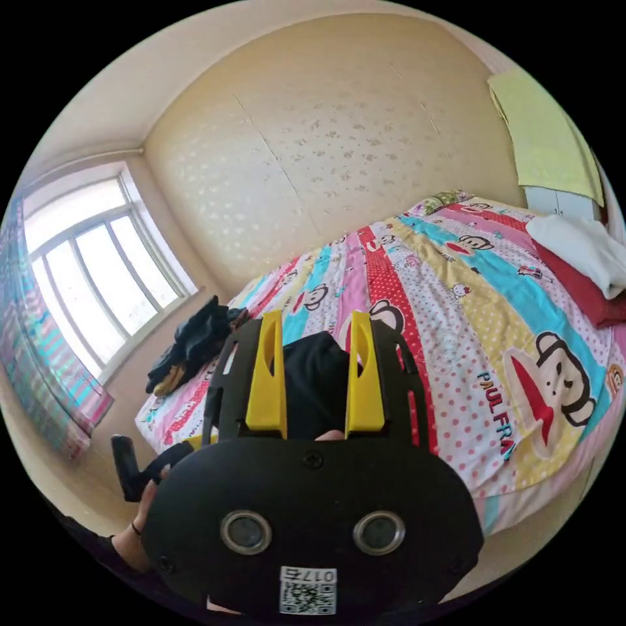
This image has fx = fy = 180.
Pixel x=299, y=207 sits 121 cm from the camera.
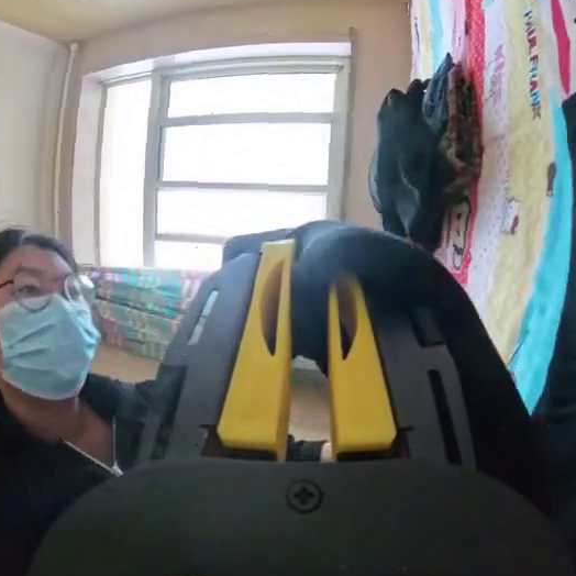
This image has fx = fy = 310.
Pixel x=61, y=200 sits 165 cm from the camera.
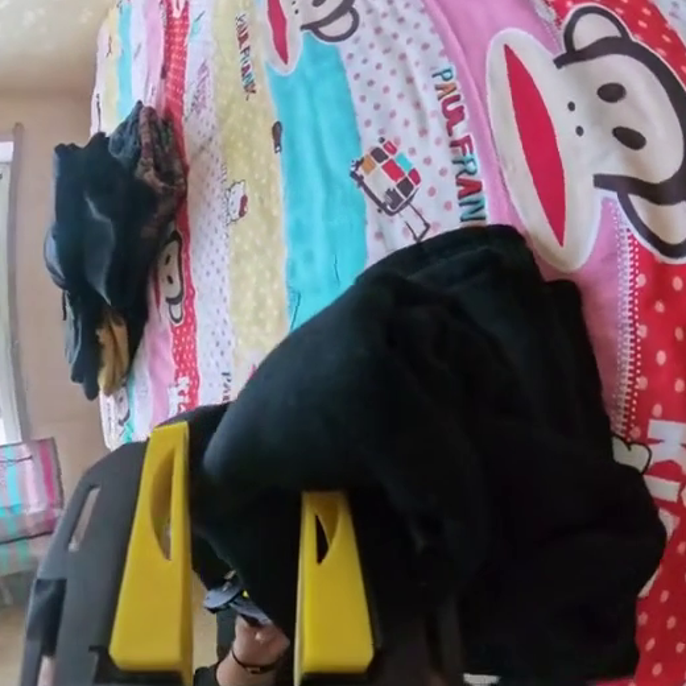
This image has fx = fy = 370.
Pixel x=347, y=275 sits 32 cm from the camera.
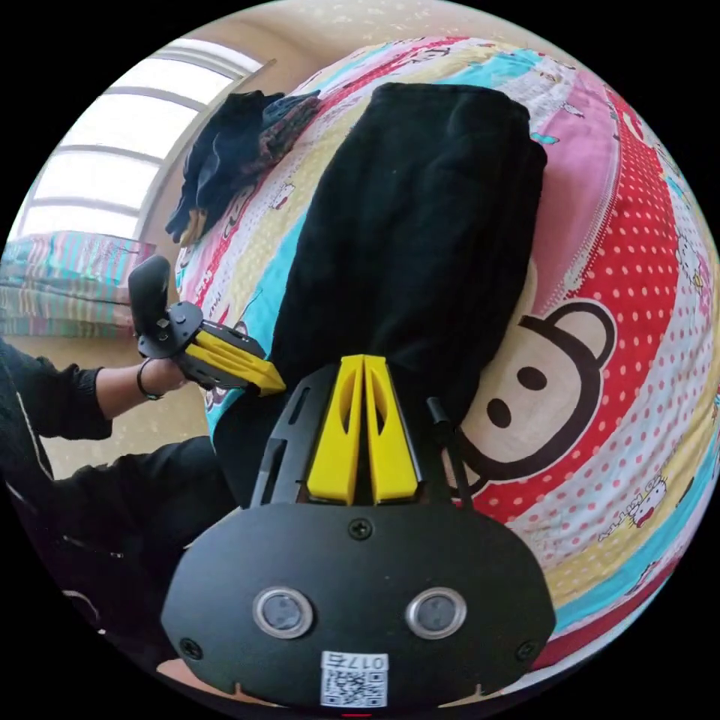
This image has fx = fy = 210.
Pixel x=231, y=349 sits 17 cm from the camera.
